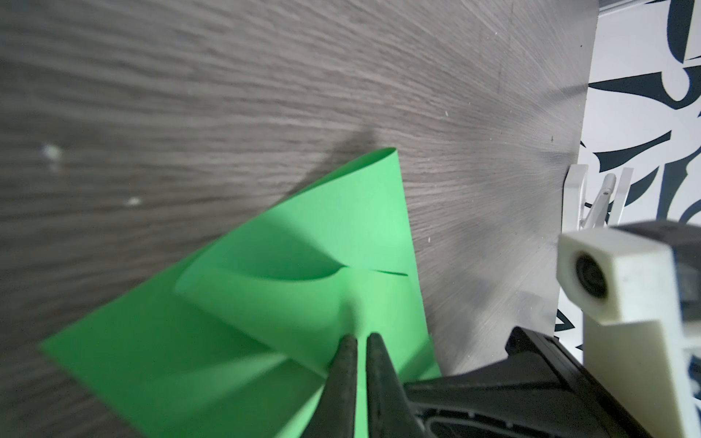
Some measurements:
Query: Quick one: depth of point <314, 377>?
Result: Approximately 8 cm.
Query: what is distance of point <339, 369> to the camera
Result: Approximately 7 cm.
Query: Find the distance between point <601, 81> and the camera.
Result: Approximately 53 cm.
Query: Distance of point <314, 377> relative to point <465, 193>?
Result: Approximately 13 cm.
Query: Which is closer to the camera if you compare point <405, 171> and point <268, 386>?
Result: Point <268, 386>.
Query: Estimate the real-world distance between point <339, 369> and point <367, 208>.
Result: Approximately 5 cm.
